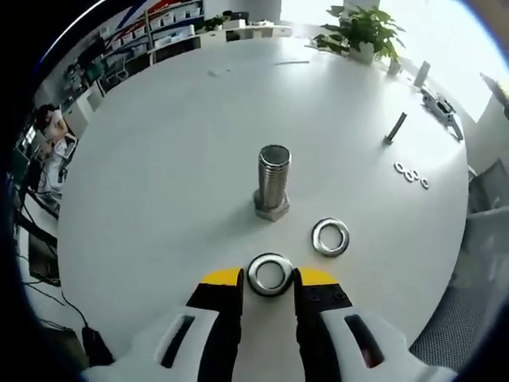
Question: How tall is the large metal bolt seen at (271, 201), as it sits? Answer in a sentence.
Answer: As it sits, the large metal bolt seen at (271, 201) is 0.067 m tall.

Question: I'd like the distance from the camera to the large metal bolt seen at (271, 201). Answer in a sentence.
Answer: The large metal bolt seen at (271, 201) sits 0.122 m from the camera.

